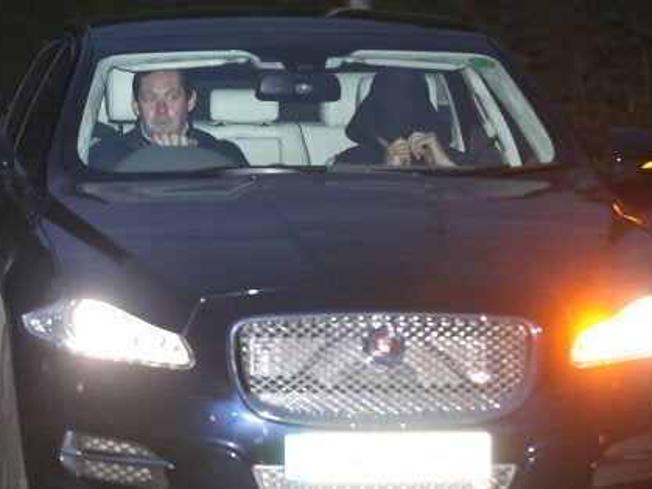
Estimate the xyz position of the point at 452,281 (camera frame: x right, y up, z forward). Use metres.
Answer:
(0.30, -0.09, 11.76)

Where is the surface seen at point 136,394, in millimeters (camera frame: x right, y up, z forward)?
(-432, -342, 11436)

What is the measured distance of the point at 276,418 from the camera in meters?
11.3

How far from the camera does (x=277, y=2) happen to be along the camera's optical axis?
139 ft

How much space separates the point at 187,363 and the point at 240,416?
0.23 metres

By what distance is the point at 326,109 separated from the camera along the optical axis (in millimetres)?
16951

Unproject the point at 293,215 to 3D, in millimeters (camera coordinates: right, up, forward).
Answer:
(-84, 74, 12940)

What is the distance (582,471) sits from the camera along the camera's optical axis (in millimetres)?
11413

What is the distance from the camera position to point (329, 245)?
12.3 metres

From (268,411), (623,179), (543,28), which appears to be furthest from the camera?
(543,28)

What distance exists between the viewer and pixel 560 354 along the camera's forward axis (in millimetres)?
11520

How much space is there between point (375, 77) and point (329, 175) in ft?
4.90

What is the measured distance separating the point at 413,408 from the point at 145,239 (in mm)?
1316

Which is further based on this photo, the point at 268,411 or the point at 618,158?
the point at 618,158

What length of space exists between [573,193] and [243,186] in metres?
0.92

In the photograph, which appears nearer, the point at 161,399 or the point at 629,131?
the point at 161,399

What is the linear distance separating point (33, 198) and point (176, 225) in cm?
120

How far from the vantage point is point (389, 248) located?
1226 cm

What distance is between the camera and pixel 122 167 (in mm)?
14630

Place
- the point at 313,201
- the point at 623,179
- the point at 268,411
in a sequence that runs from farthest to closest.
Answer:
the point at 623,179, the point at 313,201, the point at 268,411

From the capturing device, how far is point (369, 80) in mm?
16891

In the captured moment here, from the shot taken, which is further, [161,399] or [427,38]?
[427,38]

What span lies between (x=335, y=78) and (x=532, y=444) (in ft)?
16.1
